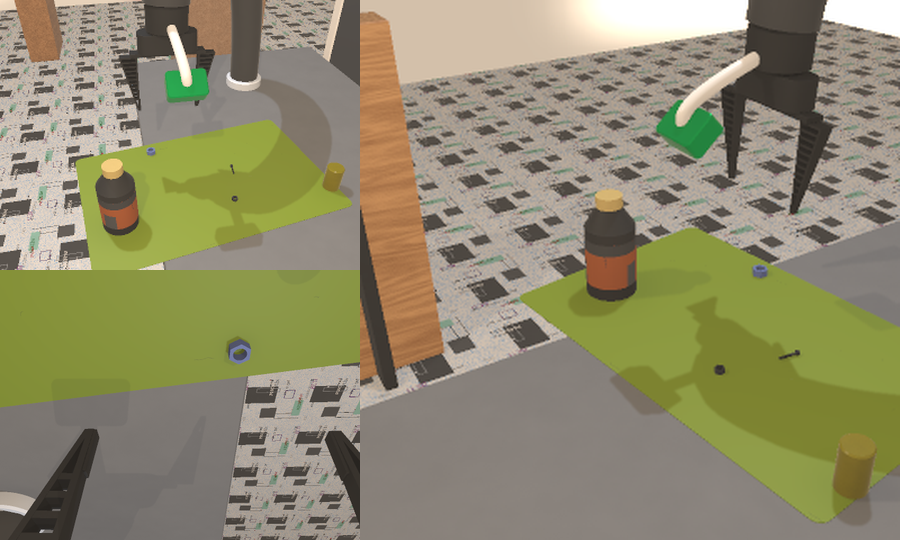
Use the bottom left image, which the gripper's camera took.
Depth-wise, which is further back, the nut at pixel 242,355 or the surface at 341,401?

The surface at 341,401 is farther.

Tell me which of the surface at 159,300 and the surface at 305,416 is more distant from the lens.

The surface at 305,416 is the more distant one.

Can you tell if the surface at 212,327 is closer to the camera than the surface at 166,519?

yep

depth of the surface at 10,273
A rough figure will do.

Close to 20cm.

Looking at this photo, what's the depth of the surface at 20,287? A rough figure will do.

21cm from the camera.

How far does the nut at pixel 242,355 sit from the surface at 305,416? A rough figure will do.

About 147cm, straight-line.

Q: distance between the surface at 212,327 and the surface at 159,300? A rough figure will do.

~4cm

